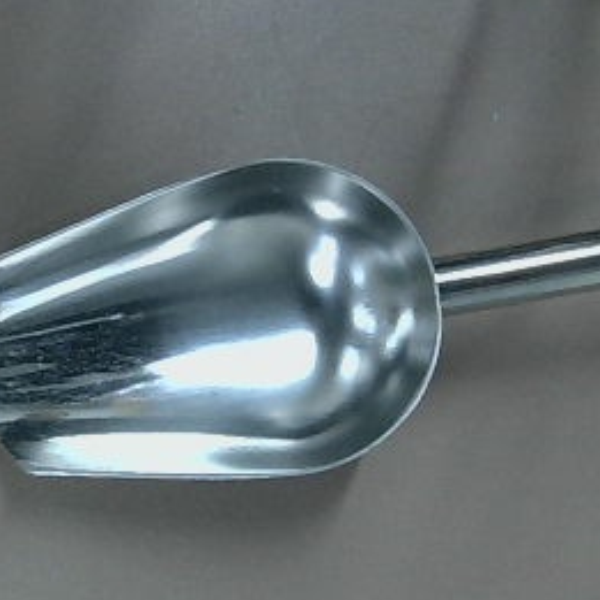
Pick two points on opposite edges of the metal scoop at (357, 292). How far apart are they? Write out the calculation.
Real size: about 8.5 cm
Opposite edges: (357, 178), (357, 456)
Size in the image = 456 - 178 = 278 px
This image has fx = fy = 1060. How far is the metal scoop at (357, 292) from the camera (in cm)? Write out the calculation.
Depth = focal length * real size / size in the image = 1060 * 8.5 / 278 = 32.4 cm
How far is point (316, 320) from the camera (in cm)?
33.5
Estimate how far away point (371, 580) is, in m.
0.358
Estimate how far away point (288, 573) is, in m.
0.355
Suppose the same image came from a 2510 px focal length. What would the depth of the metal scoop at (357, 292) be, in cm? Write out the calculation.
Depth = focal length * real size / size in the image = 2510 * 8.5 / 278 = 76.7 cm
